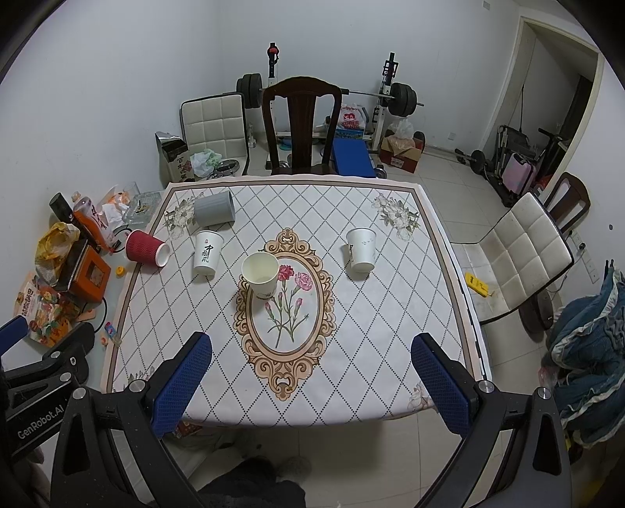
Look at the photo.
> Is it the case that point (397,168) is closer to the camera than the red ribbed cup near (147,248)?
(A) No (B) Yes
A
> the cream cup near (261,274) vs the dark wooden chair near (301,129), which is further away
(A) the dark wooden chair (B) the cream cup
A
> Find the distance between the grey cup near (214,209) and the camera.
(A) 121 mm (B) 581 mm (C) 265 mm
B
